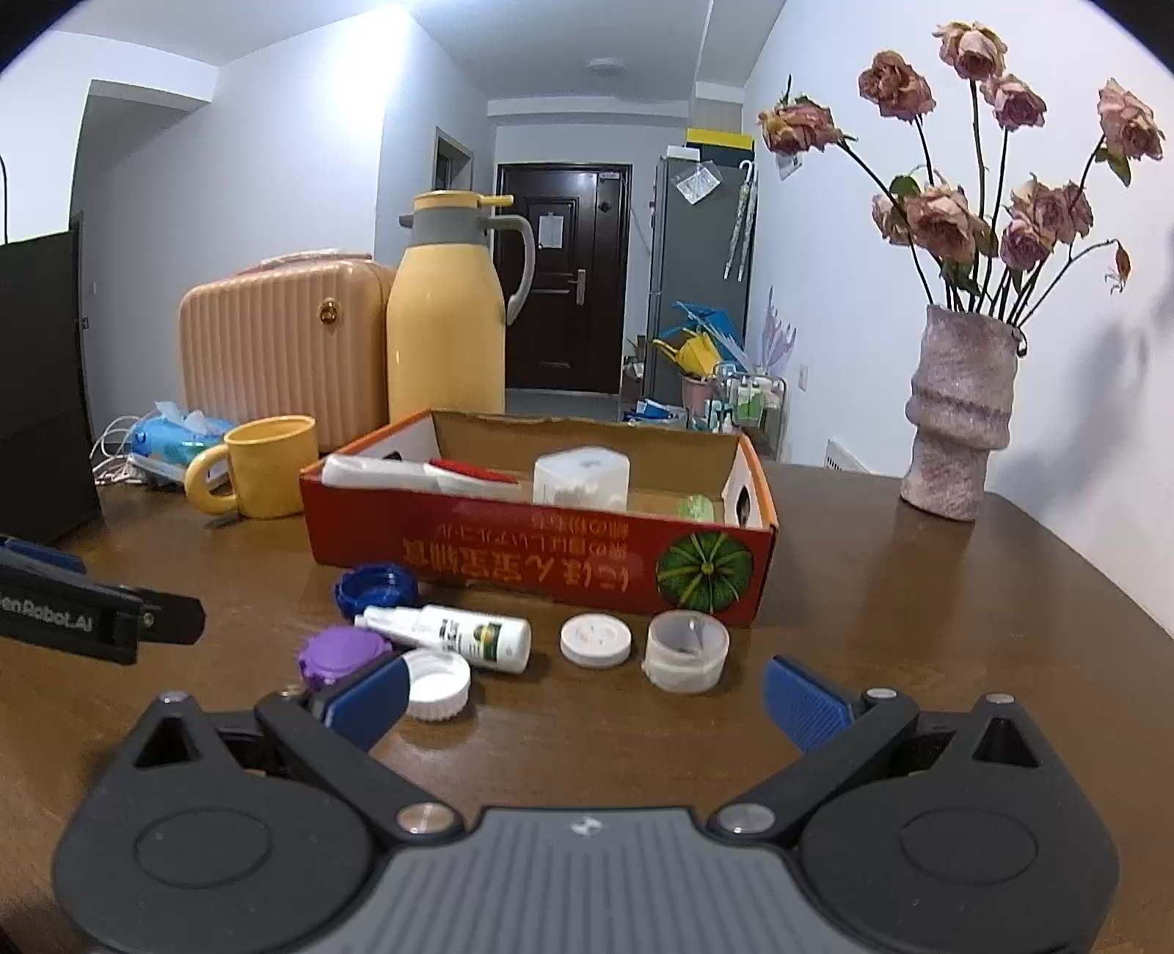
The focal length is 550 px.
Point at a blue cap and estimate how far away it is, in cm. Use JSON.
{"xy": [376, 584], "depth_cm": 34.2}
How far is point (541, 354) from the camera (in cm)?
464.0
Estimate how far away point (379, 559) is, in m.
0.37
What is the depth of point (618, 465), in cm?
36.3
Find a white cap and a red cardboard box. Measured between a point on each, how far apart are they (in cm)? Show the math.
White cap: pixel (596, 641), depth ≈ 30.7 cm
Red cardboard box: pixel (637, 561), depth ≈ 33.1 cm
Difference across the image ≈ 5.0 cm
Depth difference = 33.1 − 30.7 = 2.4 cm
Distance = √(difference across the image² + depth difference²) = √(5.0² + 2.4²) = 5.5 cm
